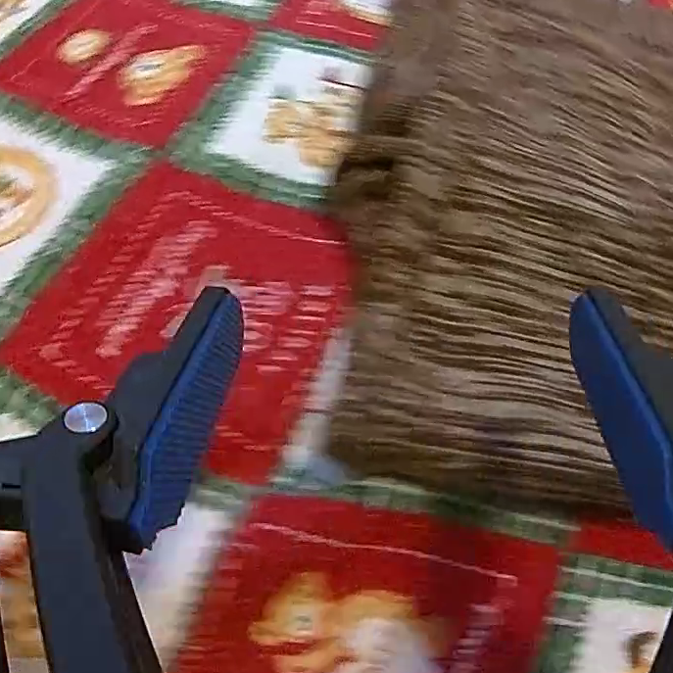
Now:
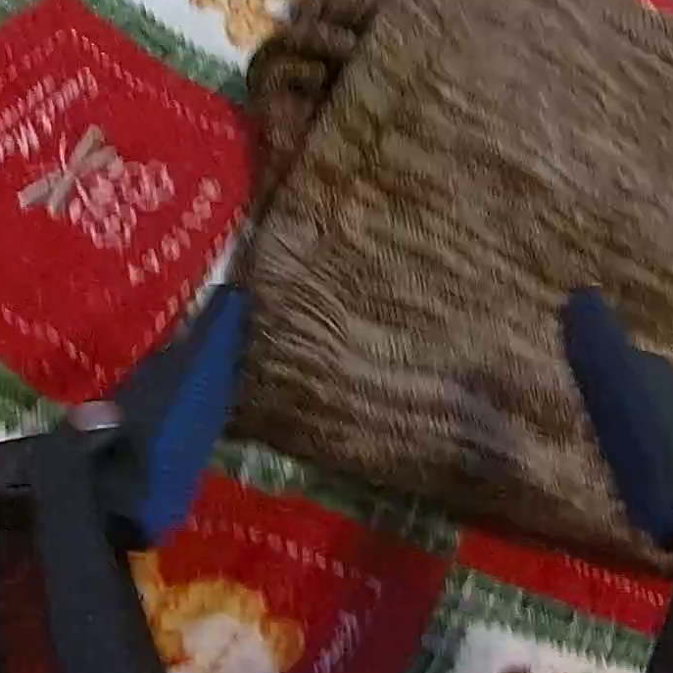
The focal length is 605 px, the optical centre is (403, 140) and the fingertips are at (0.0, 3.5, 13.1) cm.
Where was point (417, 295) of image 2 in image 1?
[496, 336]
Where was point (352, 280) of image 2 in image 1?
[437, 336]
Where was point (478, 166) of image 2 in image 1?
[529, 217]
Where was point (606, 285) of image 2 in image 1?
[670, 286]
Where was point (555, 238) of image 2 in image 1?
[612, 259]
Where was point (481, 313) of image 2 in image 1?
[557, 339]
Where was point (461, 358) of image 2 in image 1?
[544, 379]
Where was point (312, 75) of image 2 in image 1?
[376, 177]
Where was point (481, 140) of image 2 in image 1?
[527, 195]
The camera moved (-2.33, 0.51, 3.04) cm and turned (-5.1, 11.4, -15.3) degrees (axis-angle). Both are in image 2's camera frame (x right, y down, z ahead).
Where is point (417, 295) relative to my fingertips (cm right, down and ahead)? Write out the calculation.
Match in image 1: (496, 336)
Lens distortion: small
Without the rotation = (496, 336) rotated by (5.1, -11.4, 15.3) degrees = (329, 279)
Disparity in x = 329 - 417 = -88 px
Pixels from centre = 329 - 403 = -74 px
Depth = (focal length * move right - pixels from centre * move ahead) / disparity = (605 * (-2.33) - (-74) * 3.04) / (-88) = (-1409.65 - (-224.96)) / (-88) = -1184.69 / (-88) = 13.5 cm
Right of the camera = (x - centre x) * depth / focal length = (417 - 403) * 13.5 / 605 = 0.3 cm
Down from the camera = (y - centre y) * depth / focal length = (295 - 140) * 13.5 / 605 = 3.5 cm
From the fingertips = (right, down, depth) - fingertips = (0.3, 3.5, 13.5) - (0.0, 3.5, 13.1) = (0.3, 0.0, 0.4) cm
Would the fingertips close on that exact spot? yes
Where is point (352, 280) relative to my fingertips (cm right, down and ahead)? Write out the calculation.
Match in image 1: (437, 336)
Lens distortion: small
Without the rotation = (437, 336) rotated by (5.1, -11.4, 15.3) degrees = (272, 267)
Disparity in x = 272 - 352 = -80 px
Pixels from centre = 272 - 403 = -131 px
Depth = (focal length * move right - pixels from centre * move ahead) / disparity = (605 * (-2.33) - (-131) * 3.04) / (-80) = (-1409.65 - (-398.24)) / (-80) = -1011.41 / (-80) = 12.6 cm
Right of the camera = (x - centre x) * depth / focal length = (352 - 403) * 12.6 / 605 = -1.1 cm
Down from the camera = (y - centre y) * depth / focal length = (280 - 140) * 12.6 / 605 = 2.9 cm
From the fingertips = (right, down, depth) - fingertips = (-1.1, 2.9, 12.6) - (0.0, 3.5, 13.1) = (-1.1, -0.6, -0.5) cm
Would the fingertips close on that exact spot? yes
